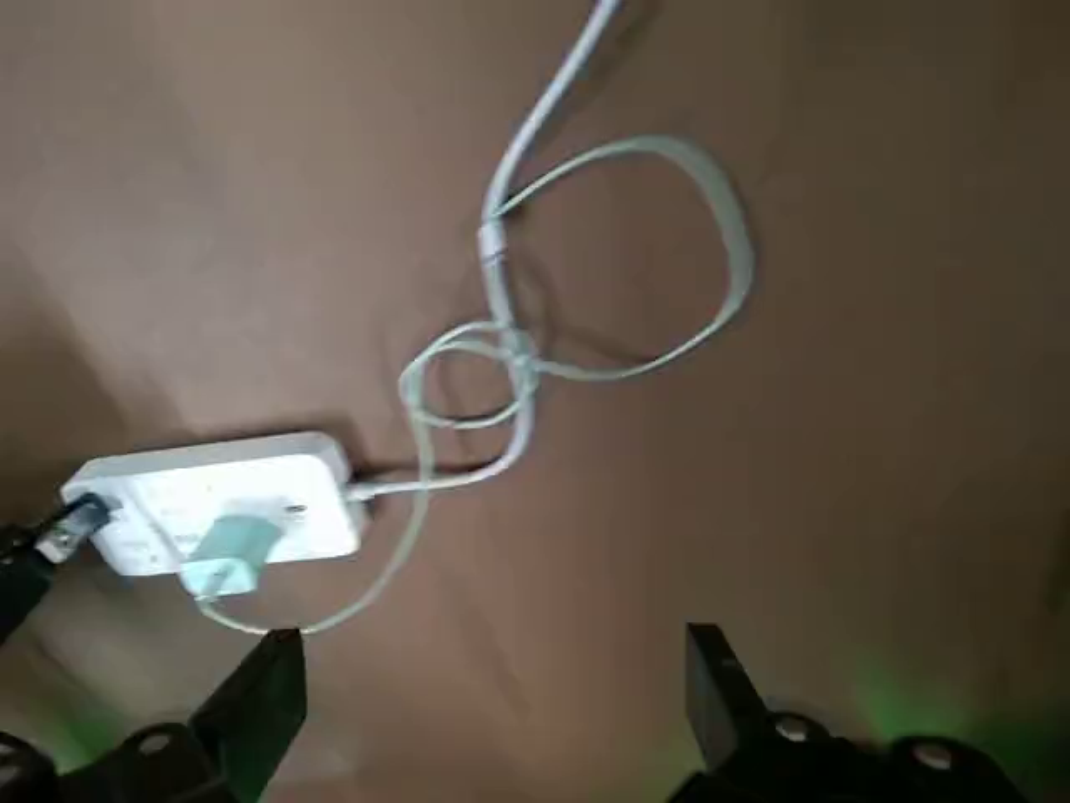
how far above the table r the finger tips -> The drop is 245 mm.
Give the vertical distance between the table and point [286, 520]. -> It's 29 mm up.
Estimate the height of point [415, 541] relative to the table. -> It's 0 mm up.
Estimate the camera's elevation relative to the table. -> It's 348 mm up.
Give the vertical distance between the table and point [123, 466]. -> It's 16 mm up.
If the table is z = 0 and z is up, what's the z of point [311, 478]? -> It's 29 mm up.
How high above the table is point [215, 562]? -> It's 69 mm up.
